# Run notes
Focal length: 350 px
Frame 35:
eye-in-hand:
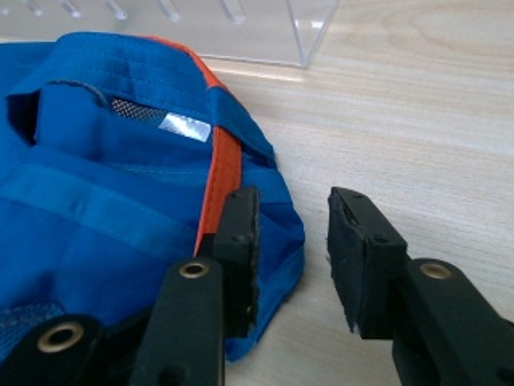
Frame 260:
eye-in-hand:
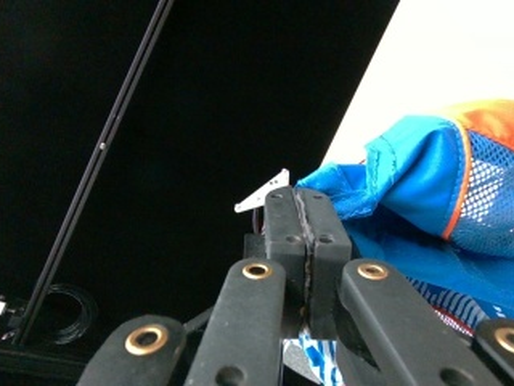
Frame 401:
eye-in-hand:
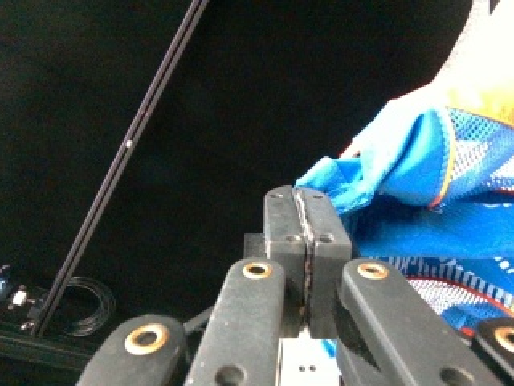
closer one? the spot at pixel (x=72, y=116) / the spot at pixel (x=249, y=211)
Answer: the spot at pixel (x=72, y=116)
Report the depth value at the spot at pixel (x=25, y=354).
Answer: 1188mm
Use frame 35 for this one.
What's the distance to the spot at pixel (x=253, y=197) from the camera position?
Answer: 94mm
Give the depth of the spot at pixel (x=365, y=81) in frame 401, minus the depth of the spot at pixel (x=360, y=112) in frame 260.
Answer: 602mm
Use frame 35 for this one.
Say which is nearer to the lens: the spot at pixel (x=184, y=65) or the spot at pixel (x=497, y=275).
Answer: the spot at pixel (x=497, y=275)
